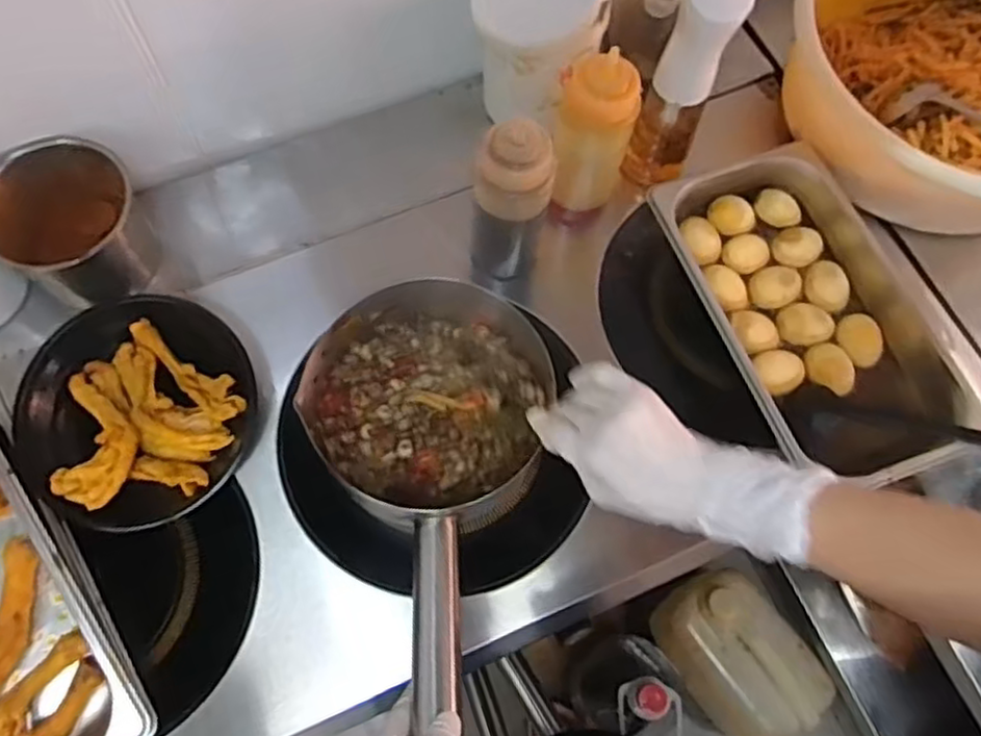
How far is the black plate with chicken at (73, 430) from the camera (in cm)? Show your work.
Endpoints: (11, 413), (260, 413)
Actual span ~ 20.6 cm
Apparent span = 260 - 11 = 249 px
Focal length ~ 720 px
Depth = focal length * actual span / apparent span = 720 * 20.6 / 249 = 59.6 cm
